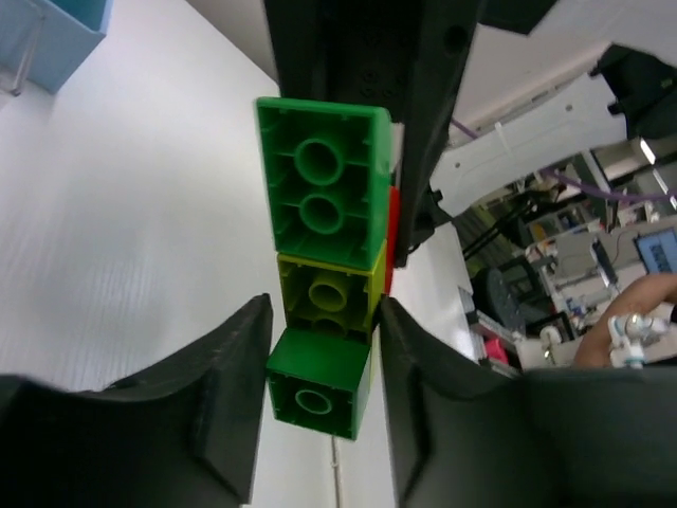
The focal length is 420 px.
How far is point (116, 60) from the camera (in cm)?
38.7
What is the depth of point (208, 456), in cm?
8.0
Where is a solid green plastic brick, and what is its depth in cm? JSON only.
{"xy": [325, 148], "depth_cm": 11.0}
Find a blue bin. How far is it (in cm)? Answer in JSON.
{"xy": [76, 23], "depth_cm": 27.5}
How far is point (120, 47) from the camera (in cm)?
39.7
